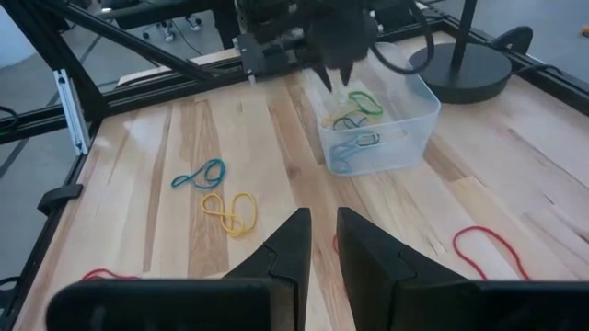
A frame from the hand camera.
Estimate how far the spot at pixel x=207, y=138 lies from the spot at pixel x=345, y=29 in the physical scene. Give it in centimeters.
=> 28.5 centimeters.
Am I right that the spot at pixel x=179, y=29 is closer to the camera than the spot at pixel x=375, y=185, or not? Reply YES or NO.
=> NO.
distance camera the spot at pixel x=213, y=107
Give it in centimeters.
=> 55.5 centimeters.
Depth order question: does the spot at pixel x=321, y=187 come after the spot at pixel x=345, y=29 going away from the camera? Reply YES or NO.
=> YES.
I'm trying to tell which is farther from the camera, the spot at pixel x=207, y=138 or the spot at pixel x=279, y=247.
=> The spot at pixel x=207, y=138.
Please determine how far apart the spot at pixel x=321, y=187 and the spot at pixel x=179, y=29 are. Give it in centimeters.
=> 352.4 centimeters.
